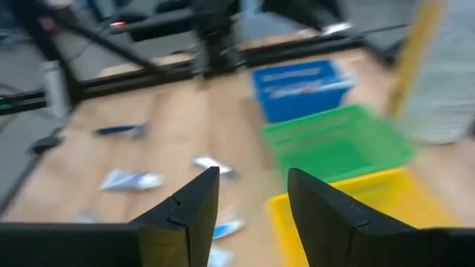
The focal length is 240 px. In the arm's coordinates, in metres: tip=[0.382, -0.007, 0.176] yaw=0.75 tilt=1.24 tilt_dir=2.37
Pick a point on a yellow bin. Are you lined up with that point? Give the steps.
Yellow bin: at (387, 189)
Where the gripper would land, going straight down: below the picture
Error right in the picture ≈ 0.135 m
Error up in the picture ≈ 0.091 m
Picture right, in the arm's axes = (cos(yaw), sin(yaw)) = (cos(0.75), sin(0.75)) = (0.732, 0.682)
Picture up, in the arm's axes = (-sin(yaw), cos(yaw)) = (-0.682, 0.732)
Move = error right · picture right + error up · picture up = 0.135 · (0.732, 0.682) + 0.091 · (-0.682, 0.732) = (0.037, 0.159) m
Goal = tip + move = (0.382, -0.007) + (0.037, 0.159) = (0.419, 0.152) m
Length of the move = √(0.037² + 0.159²) = 0.163 m
Lined up (within 0.02 m)? 0.163 ≥ 0.02, so no
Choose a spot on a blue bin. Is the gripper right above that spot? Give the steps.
Blue bin: at (315, 74)
Where the gripper would land, going straight down: below the picture
Error right in the picture ≈ 0.127 m
Error up in the picture ≈ 0.367 m
Picture right, in the arm's axes = (cos(yaw), sin(yaw)) = (cos(0.75), sin(0.75)) = (0.732, 0.682)
Picture up, in the arm's axes = (-sin(yaw), cos(yaw)) = (-0.682, 0.732)
Move = error right · picture right + error up · picture up = 0.127 · (0.732, 0.682) + 0.367 · (-0.682, 0.732) = (-0.157, 0.355) m
Goal = tip + move = (0.382, -0.007) + (-0.157, 0.355) = (0.225, 0.348) m
Length of the move = √((-0.157)² + 0.355²) = 0.388 m
Lined up (within 0.02 m)? 0.388 ≥ 0.02, so no
